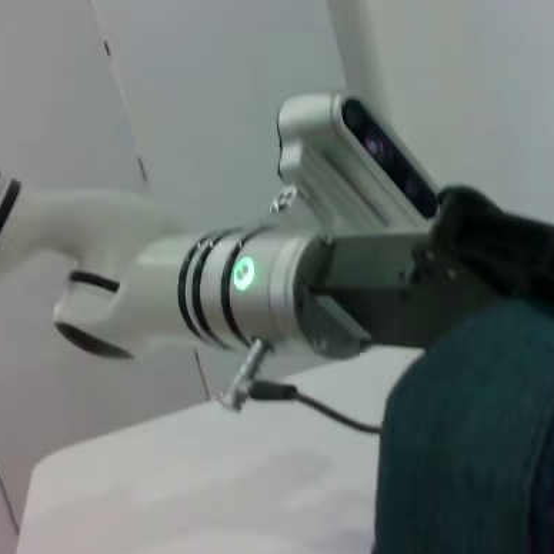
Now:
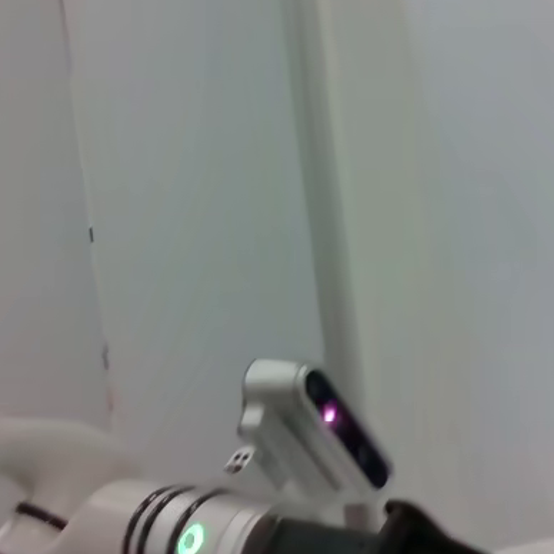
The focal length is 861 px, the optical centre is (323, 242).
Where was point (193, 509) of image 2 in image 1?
[241, 245]
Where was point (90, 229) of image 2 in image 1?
[105, 42]
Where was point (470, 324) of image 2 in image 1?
[506, 79]
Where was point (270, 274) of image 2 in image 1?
[293, 66]
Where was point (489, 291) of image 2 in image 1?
[524, 40]
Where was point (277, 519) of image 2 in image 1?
[328, 240]
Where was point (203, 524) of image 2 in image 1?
[253, 256]
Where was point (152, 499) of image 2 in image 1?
[198, 246]
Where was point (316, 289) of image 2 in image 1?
[342, 75]
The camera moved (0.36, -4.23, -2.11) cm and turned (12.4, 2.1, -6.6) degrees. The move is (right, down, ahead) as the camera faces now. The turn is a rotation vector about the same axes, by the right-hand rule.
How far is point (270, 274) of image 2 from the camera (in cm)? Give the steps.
Match in image 1: (293, 66)
Lens distortion: small
With the camera's turn undone = (293, 66) rotated by (-12.4, -2.1, 6.6) degrees = (272, 250)
Disparity in y = 250 - 274 = -24 px
Pixels from centre = 250 - 242 = 8 px
Depth = (focal length * move down - pixels from centre * move ahead) / disparity = (861 * (-4.23) - 8 * (-2.11)) / (-24) = (-3642.03 - (-16.88)) / (-24) = -3625.15 / (-24) = 151.0 cm
